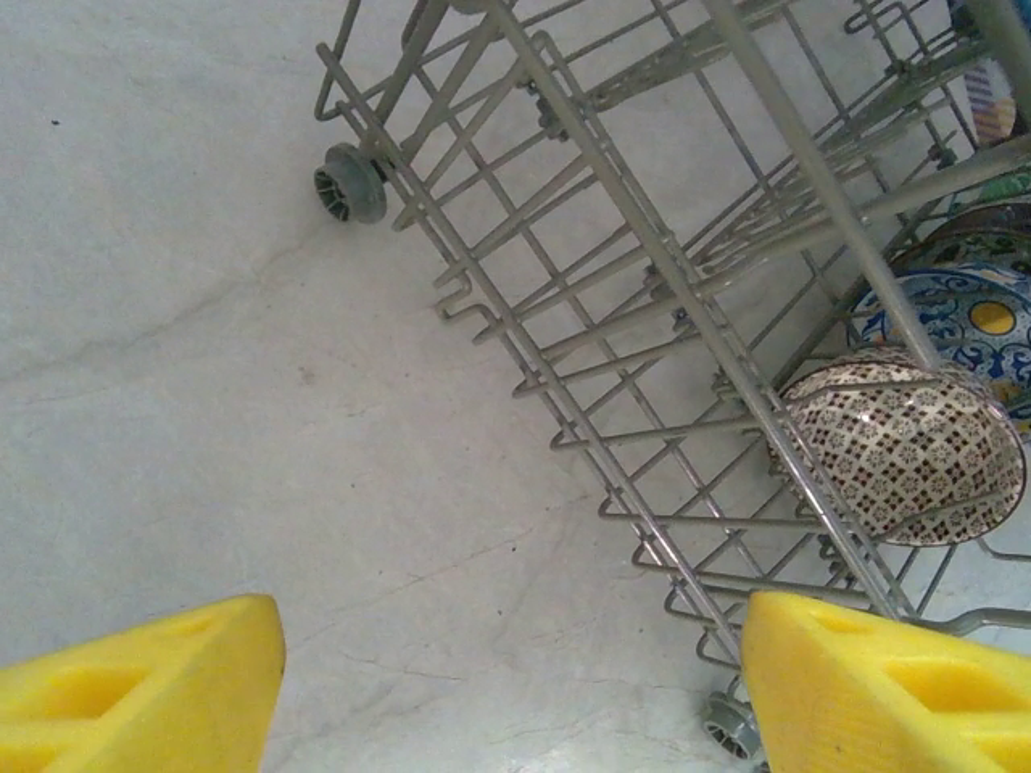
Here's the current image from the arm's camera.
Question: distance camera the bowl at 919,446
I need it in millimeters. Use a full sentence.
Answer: Along the camera's viewing axis, the bowl at 919,446 is 316 mm out.

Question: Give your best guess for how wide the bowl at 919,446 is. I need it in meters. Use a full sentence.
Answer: The physical width of the bowl at 919,446 comes out to 0.084 m.

